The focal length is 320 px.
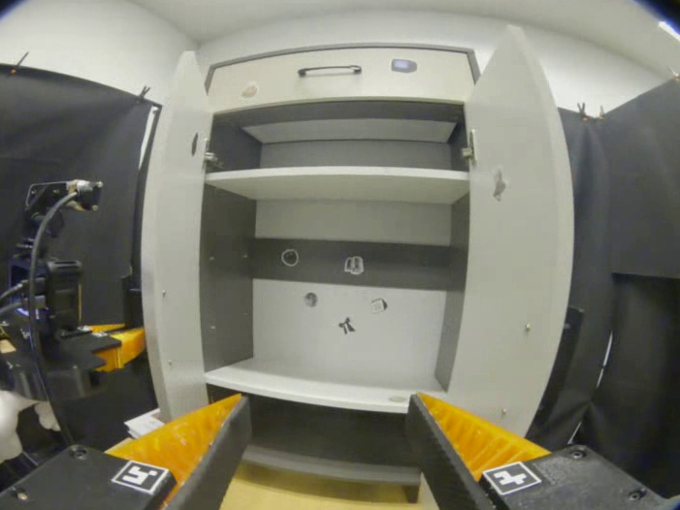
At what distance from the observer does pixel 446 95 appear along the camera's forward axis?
1.286ft

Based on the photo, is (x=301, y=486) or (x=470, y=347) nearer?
(x=470, y=347)

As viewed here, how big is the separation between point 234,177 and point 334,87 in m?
0.227

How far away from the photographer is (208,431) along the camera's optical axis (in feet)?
0.321

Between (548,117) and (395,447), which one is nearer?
(548,117)

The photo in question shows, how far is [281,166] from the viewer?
696 millimetres

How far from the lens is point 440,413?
0.115m

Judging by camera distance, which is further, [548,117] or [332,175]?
[332,175]

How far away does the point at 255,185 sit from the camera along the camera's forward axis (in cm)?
52.4

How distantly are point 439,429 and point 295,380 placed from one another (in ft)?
1.726

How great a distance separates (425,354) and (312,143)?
0.617m

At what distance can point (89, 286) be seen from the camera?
62.6 centimetres

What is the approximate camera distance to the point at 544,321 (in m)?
0.175

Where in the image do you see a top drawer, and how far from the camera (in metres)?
(339, 77), 0.420 metres

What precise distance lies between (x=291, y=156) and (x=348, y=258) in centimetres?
30.3

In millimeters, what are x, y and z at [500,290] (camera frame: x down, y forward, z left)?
(36, 272, -156)

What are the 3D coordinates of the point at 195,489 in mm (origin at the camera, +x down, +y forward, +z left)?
(76, 58, 42)

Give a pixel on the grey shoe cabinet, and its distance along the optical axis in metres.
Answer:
(345, 217), 0.698 metres

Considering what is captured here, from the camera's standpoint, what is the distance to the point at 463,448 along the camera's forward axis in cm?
8.5
